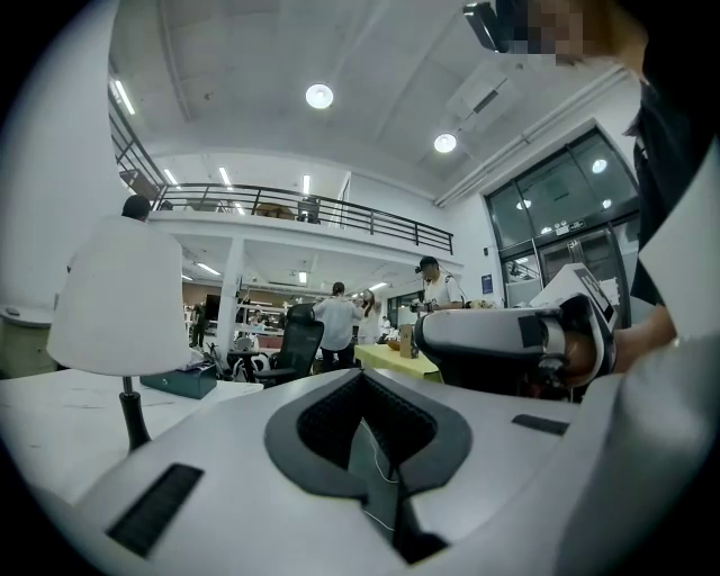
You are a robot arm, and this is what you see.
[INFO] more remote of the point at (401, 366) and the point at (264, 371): The point at (401, 366)
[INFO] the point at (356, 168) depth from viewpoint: 392 cm
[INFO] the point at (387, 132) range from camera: 353 cm
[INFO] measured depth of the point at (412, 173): 448 cm
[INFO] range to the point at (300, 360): 111 cm
